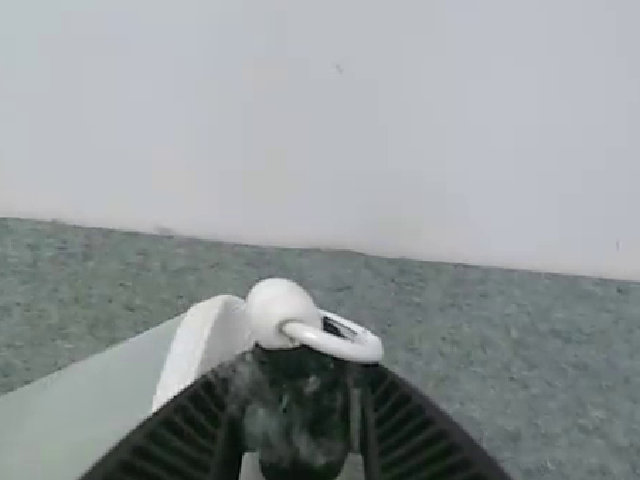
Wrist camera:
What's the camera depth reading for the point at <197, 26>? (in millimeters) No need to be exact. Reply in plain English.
The range from the camera to the point at <197, 26> is 388 millimetres.

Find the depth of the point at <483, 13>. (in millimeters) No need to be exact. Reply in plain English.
The z-distance from the camera to the point at <483, 13> is 370 millimetres.

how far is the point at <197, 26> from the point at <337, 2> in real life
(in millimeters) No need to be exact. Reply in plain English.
The segment joining the point at <337, 2> and the point at <197, 26> has a length of 86 millimetres.

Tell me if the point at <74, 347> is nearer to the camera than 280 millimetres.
Nope.

